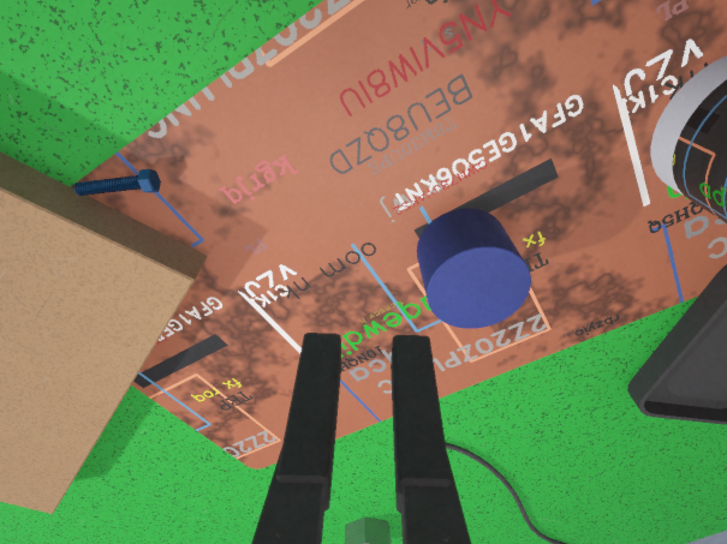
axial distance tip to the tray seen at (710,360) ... 11.5 centimeters
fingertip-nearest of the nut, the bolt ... the bolt
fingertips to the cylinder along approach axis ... 7.7 centimeters
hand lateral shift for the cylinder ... right: 4.3 centimeters
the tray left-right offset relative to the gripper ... right: 21.0 centimeters
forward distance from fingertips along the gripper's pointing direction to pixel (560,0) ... 11.5 centimeters
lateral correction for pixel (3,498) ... left
